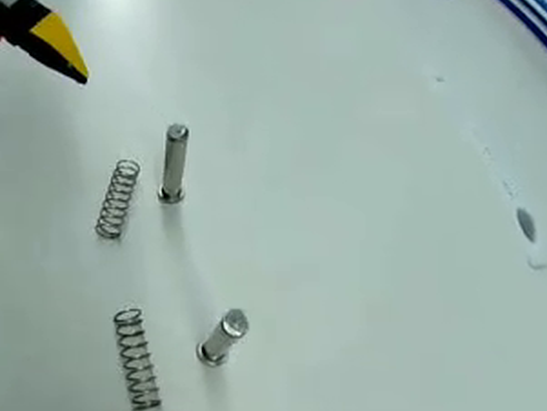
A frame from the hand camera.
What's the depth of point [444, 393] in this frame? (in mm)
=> approximately 224 millimetres
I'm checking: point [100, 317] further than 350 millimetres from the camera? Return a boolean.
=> false
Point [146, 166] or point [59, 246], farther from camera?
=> point [146, 166]
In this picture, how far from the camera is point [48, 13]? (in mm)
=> approximately 174 millimetres
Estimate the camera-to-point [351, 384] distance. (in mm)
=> approximately 206 millimetres
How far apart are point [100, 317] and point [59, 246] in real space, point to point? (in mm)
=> approximately 52 millimetres
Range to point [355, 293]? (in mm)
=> approximately 241 millimetres
